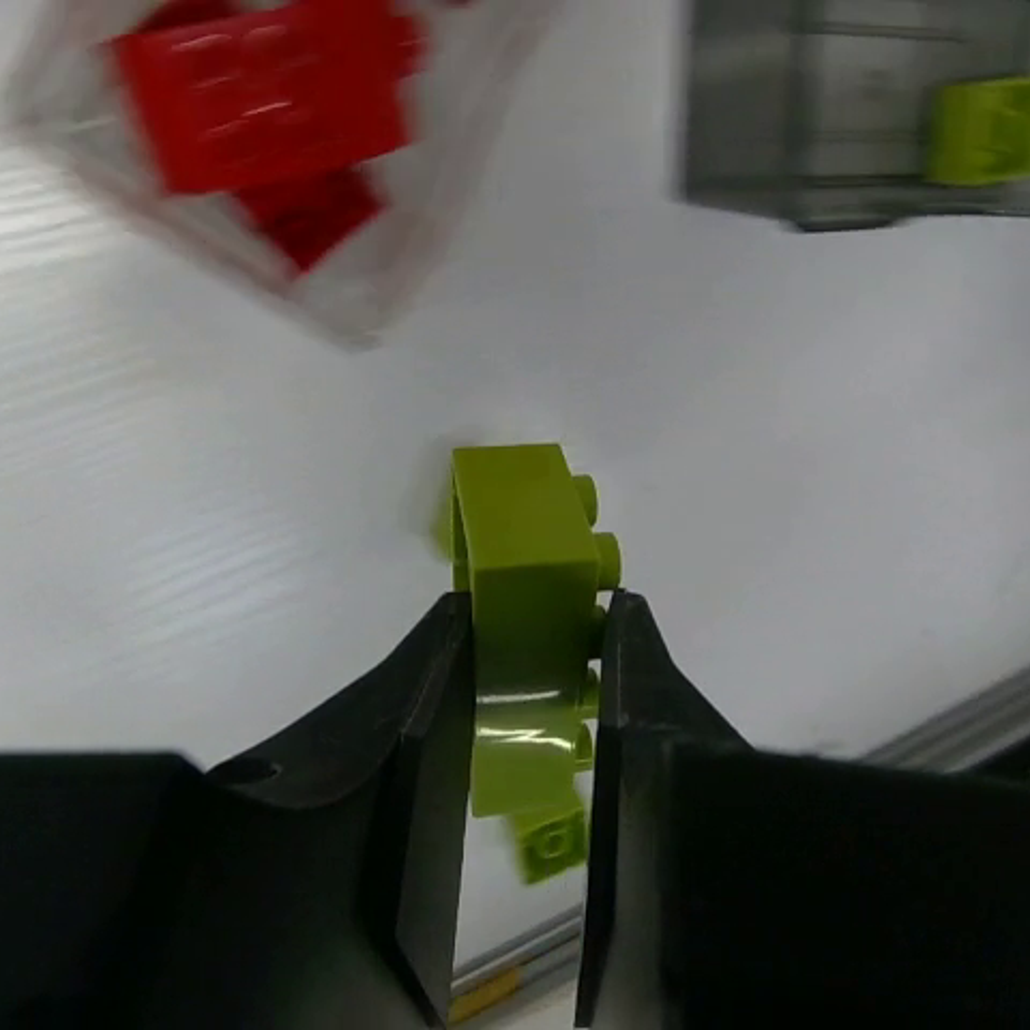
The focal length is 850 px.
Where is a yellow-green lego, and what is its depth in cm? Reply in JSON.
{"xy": [994, 123], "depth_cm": 28.7}
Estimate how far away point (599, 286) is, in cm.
27.5
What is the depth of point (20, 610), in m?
0.241
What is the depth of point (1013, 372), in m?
0.368
